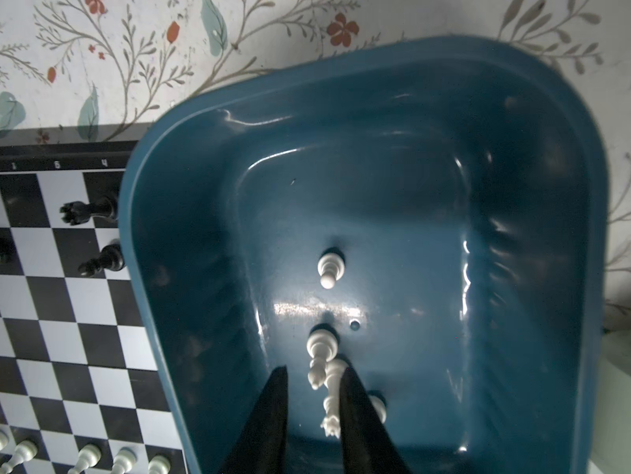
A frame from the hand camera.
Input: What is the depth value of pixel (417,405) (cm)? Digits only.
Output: 17.5
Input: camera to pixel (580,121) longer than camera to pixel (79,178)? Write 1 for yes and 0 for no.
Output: 0
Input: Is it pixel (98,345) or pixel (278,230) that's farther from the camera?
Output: pixel (98,345)
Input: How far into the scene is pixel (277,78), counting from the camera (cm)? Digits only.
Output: 8.0
